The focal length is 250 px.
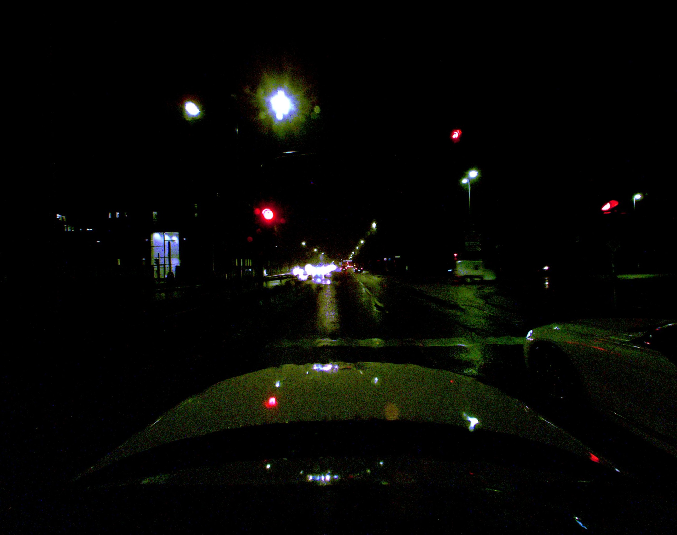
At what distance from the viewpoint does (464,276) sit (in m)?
19.5

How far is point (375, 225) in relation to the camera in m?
58.7

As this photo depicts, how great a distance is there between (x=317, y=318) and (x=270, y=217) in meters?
3.82

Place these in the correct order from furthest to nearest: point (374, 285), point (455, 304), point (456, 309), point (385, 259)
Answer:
point (385, 259) > point (374, 285) > point (455, 304) > point (456, 309)

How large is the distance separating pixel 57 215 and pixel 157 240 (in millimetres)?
30316

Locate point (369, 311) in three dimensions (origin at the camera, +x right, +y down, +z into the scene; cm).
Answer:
(90, 153, 863)

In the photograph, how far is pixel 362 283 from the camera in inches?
825

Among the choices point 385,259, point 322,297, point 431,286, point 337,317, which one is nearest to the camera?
point 337,317

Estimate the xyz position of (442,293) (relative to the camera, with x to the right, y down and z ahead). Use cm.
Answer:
(528, 144, 1345)

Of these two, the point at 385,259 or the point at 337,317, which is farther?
the point at 385,259

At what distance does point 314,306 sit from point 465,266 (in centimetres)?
1416

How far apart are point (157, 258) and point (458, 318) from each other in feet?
99.7

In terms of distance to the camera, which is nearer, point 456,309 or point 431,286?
point 456,309

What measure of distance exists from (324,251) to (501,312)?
3517cm

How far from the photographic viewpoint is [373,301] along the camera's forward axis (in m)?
10.9

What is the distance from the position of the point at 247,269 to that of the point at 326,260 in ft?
92.5

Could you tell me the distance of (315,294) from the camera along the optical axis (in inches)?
559

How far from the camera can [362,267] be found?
5735 cm

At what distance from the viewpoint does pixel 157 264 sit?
27.0 m

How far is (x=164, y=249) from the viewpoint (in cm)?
2832

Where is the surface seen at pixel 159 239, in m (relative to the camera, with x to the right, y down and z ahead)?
(-20.20, -2.91, 27.92)

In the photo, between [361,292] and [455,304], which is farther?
[361,292]

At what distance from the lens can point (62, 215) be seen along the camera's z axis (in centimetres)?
299
